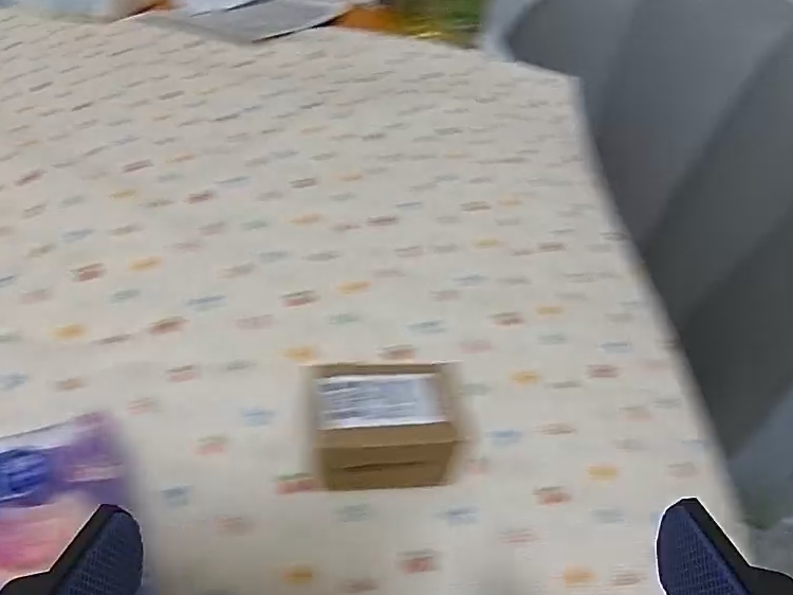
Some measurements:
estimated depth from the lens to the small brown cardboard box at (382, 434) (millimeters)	191
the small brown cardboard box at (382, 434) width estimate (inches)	1.9
